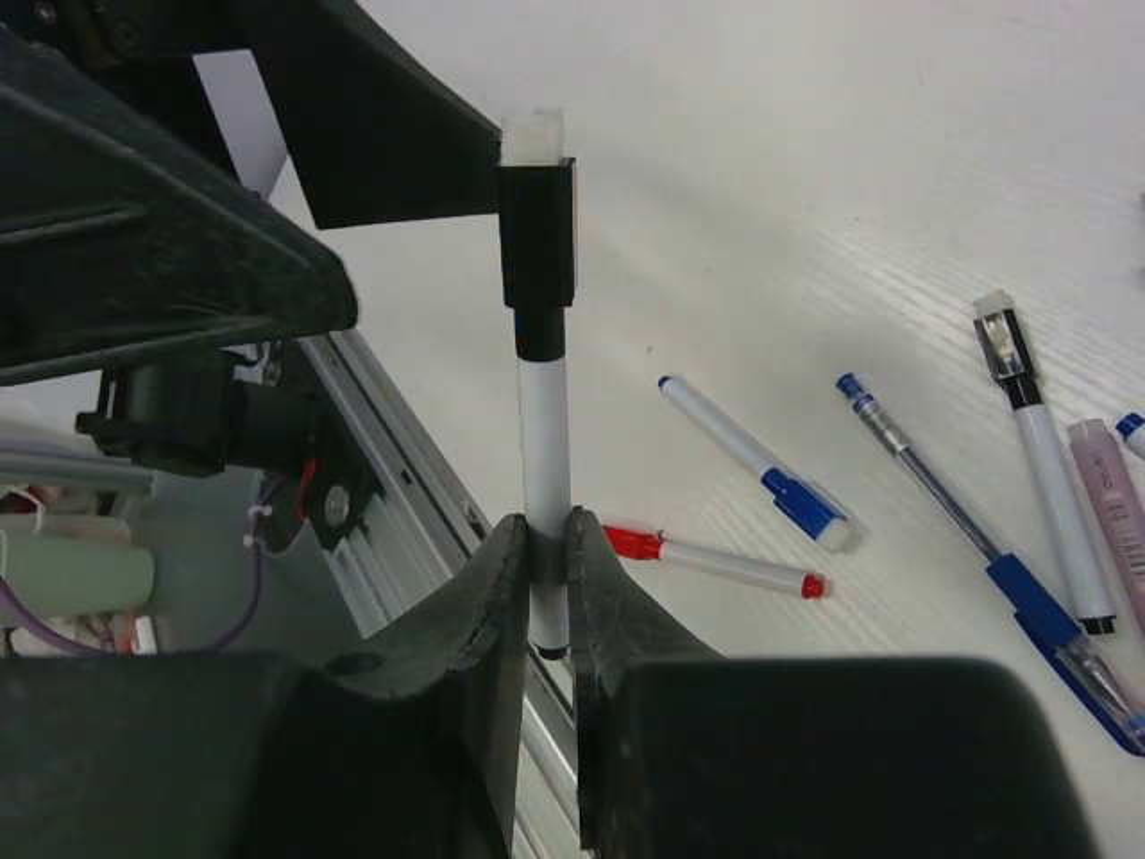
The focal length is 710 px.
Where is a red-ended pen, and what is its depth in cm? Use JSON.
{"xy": [630, 544], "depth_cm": 31.5}
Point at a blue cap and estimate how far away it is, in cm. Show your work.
Position in the image: (797, 500)
Edge pixels: (763, 474), (827, 526)
Size in pixels = √((827 - 763)² + (526 - 474)²) = 82 px
Real size ≈ 3.2 cm
Distance from the camera = focal length · real size / size in pixels = 710 · 3.2 / 82 = 27.7 cm
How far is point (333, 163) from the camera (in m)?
0.197
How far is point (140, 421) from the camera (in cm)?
42.0
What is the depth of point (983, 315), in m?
0.236
